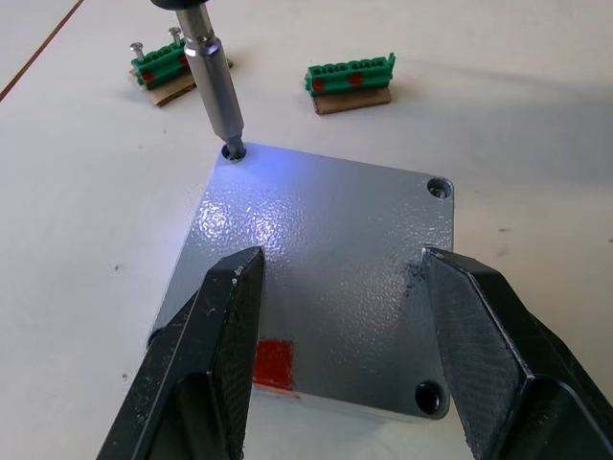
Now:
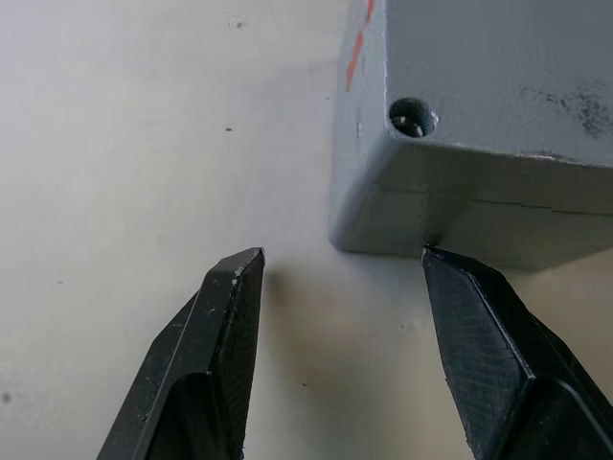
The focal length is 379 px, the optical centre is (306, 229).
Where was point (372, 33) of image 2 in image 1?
hidden
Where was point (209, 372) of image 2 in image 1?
on the gripper
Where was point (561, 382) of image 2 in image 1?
on the gripper
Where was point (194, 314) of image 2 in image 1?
on the gripper
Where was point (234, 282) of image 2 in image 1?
on the gripper
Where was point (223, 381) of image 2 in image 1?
on the gripper
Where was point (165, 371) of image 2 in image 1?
on the gripper
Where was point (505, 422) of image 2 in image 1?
on the gripper
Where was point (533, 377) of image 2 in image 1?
on the gripper
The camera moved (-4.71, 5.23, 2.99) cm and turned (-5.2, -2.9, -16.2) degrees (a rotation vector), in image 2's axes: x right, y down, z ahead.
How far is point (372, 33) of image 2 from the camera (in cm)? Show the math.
In image 1: hidden, so can't triangulate
Depth ≈ 7.4 cm
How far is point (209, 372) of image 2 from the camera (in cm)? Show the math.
In image 1: it moves with the camera, so can't triangulate
Depth ≈ 5.7 cm
